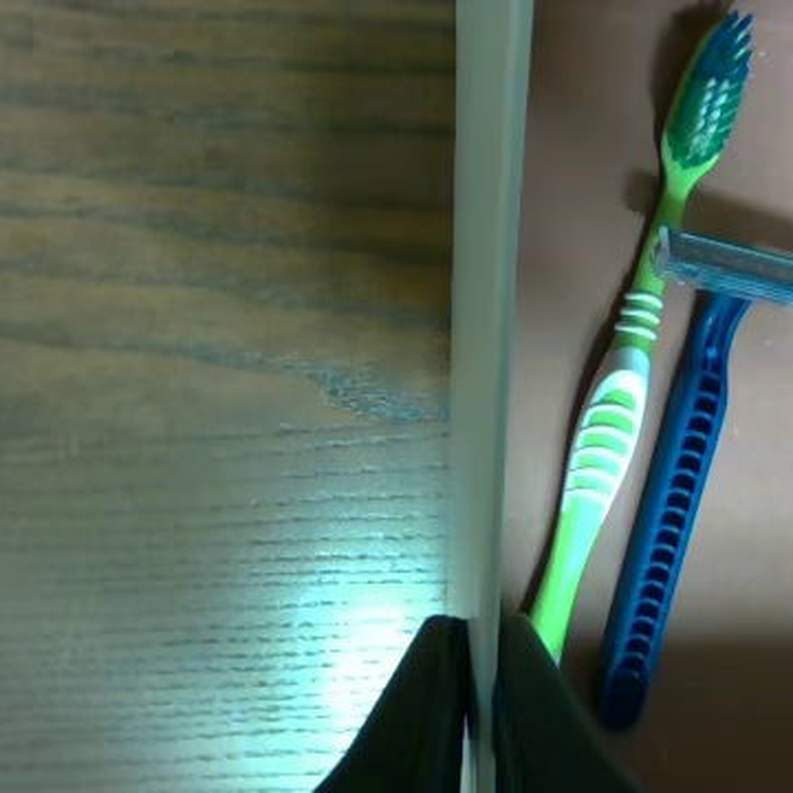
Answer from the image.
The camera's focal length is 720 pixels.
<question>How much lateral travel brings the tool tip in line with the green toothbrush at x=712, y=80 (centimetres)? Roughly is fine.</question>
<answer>For the green toothbrush at x=712, y=80: 5 centimetres right.</answer>
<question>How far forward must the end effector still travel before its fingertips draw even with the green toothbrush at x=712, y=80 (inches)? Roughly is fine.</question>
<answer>I'd say 3 inches.</answer>
